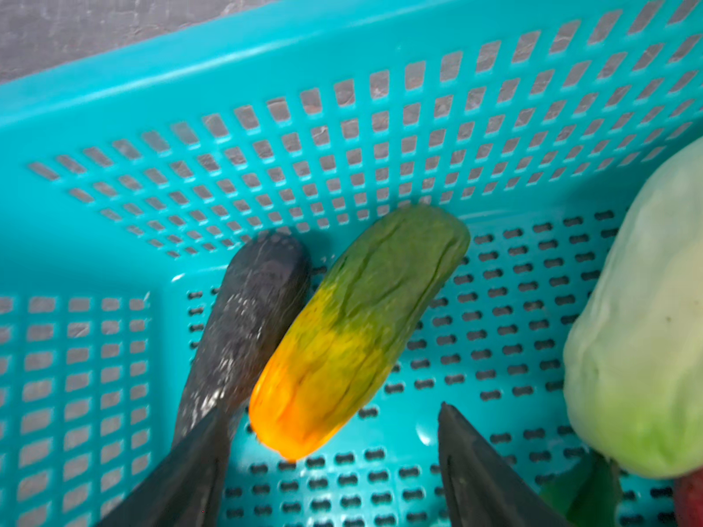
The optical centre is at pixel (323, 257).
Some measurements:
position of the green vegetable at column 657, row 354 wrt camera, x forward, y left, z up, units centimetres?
[10.1, -11.1, -3.2]
